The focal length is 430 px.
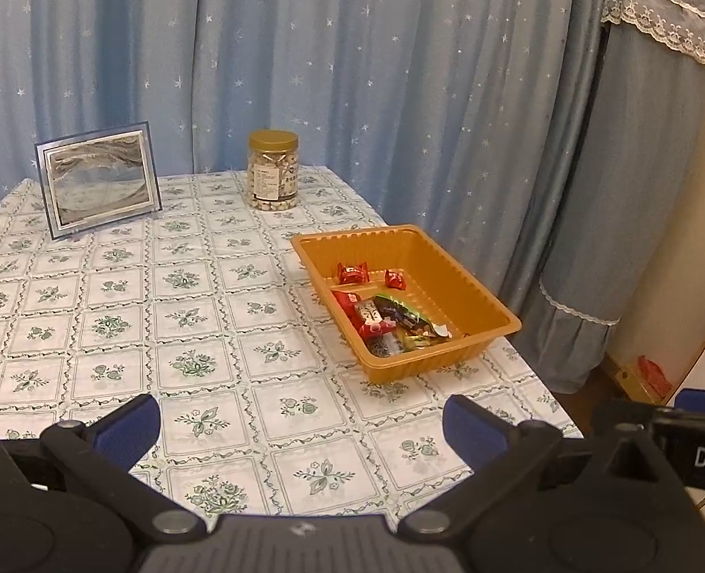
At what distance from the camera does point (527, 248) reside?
1.529m

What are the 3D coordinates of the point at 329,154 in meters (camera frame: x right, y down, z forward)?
(-0.054, -0.345, 1.095)

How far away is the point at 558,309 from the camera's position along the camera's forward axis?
1.401 m

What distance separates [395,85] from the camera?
109.8cm

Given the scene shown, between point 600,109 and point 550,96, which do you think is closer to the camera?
point 600,109

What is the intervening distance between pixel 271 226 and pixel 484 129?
0.908 m

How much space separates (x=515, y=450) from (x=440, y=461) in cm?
34.8

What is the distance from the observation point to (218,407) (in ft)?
1.376

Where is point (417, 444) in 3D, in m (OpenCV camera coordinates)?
(0.069, 0.159, 0.416)

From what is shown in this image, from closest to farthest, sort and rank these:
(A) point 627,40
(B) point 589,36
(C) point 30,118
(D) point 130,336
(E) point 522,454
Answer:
(E) point 522,454, (D) point 130,336, (C) point 30,118, (A) point 627,40, (B) point 589,36

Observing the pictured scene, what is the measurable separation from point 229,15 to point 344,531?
1026 millimetres

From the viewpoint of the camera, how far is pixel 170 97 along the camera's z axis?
0.824 meters

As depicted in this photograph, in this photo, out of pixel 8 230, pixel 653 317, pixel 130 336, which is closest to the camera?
pixel 130 336

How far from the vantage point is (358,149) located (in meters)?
1.178

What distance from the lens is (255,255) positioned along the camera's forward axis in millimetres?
672

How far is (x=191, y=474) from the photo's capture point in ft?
1.138

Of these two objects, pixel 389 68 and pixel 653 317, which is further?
pixel 653 317

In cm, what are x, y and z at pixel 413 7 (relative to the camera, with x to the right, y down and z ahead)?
(18.2, -73.7, 97.0)

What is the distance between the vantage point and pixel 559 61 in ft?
3.778

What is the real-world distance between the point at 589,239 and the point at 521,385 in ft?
3.235

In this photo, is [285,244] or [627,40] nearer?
[285,244]

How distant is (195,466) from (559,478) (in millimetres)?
354

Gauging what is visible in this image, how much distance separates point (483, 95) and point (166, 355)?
1189 mm
